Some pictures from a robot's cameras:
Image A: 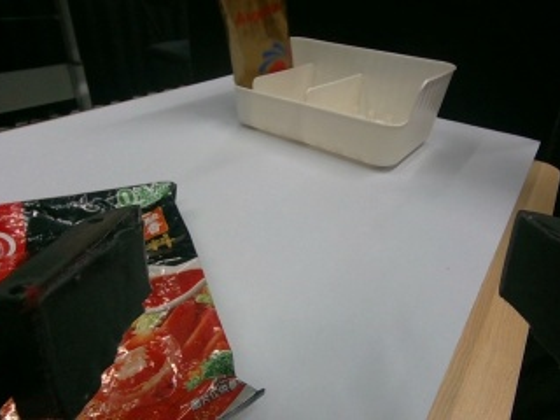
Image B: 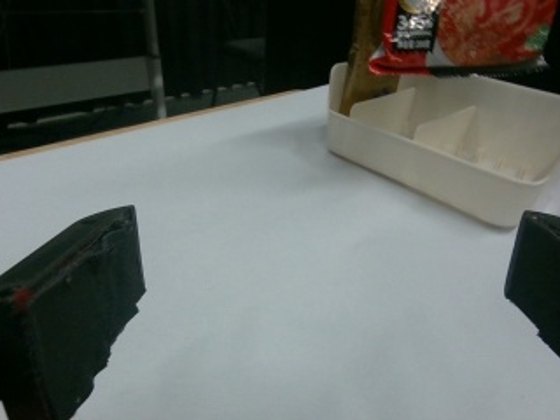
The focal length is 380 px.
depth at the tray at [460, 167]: 31.8 centimeters.
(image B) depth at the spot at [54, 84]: 152.8 centimeters.
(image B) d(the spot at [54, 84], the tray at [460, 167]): 166.6 centimeters.
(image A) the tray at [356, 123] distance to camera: 37.8 centimeters.
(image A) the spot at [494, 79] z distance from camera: 70.4 centimeters.
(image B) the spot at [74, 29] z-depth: 168.6 centimeters.
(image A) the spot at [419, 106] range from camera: 36.5 centimeters.
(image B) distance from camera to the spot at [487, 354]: 21.9 centimeters.
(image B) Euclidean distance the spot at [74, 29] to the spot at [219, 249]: 184.2 centimeters.
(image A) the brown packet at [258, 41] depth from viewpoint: 44.8 centimeters.
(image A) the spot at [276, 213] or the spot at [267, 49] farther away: The spot at [267, 49].
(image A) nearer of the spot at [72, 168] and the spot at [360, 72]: The spot at [72, 168].
